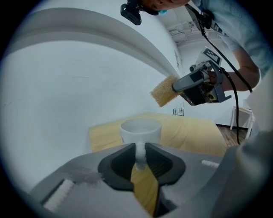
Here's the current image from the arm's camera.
I'd like the distance from the camera to the spot at pixel (137, 50). Answer in mm.
Answer:
Around 535 mm
Which is at less depth: the spot at pixel (105, 68) or the spot at pixel (142, 50)?
Answer:
The spot at pixel (105, 68)
Does the spot at pixel (127, 86) or the spot at pixel (114, 131) sit farther from the camera?
Answer:
The spot at pixel (127, 86)
